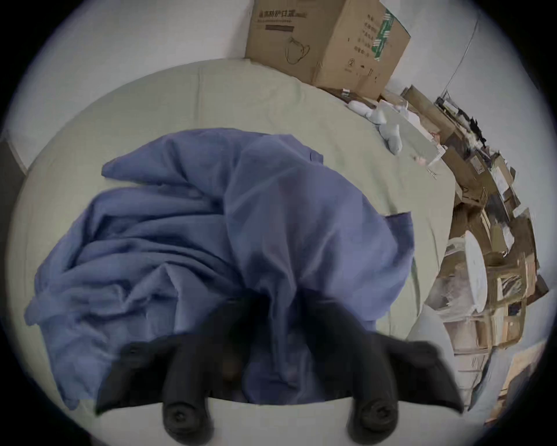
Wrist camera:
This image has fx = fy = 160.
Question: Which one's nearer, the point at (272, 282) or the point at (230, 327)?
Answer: the point at (230, 327)

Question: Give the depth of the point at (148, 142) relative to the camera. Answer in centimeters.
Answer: 17.9 cm

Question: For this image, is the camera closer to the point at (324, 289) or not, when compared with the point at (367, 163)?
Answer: yep

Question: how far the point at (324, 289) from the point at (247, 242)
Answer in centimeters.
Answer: 6.4 cm

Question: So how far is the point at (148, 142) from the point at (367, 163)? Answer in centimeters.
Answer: 36.1 cm

